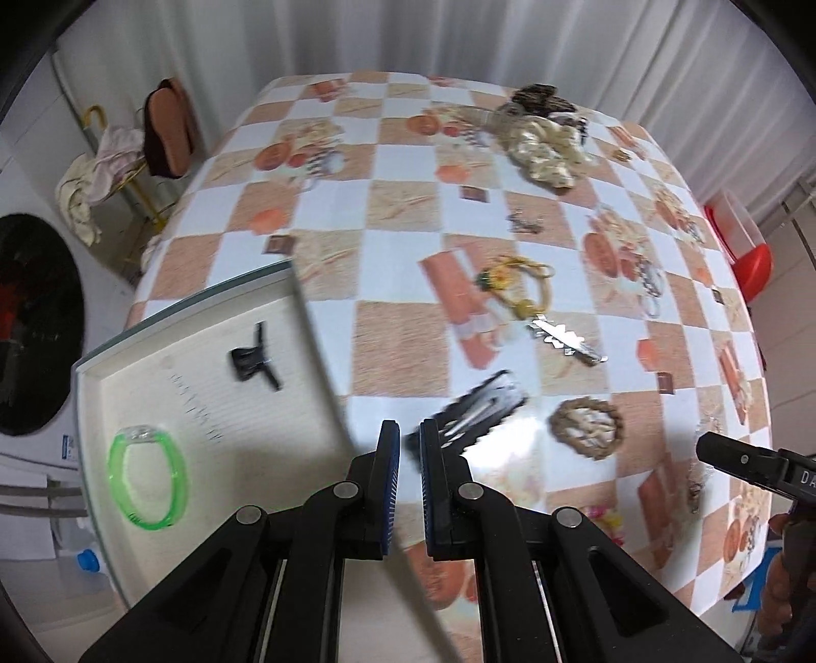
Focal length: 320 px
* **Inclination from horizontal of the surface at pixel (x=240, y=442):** 1 deg
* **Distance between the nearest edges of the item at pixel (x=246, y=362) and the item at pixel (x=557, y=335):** 203 mm
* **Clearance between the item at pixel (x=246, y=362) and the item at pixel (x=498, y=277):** 180 mm
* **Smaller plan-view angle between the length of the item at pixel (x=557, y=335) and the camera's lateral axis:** 28 deg
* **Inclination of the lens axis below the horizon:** 66 deg
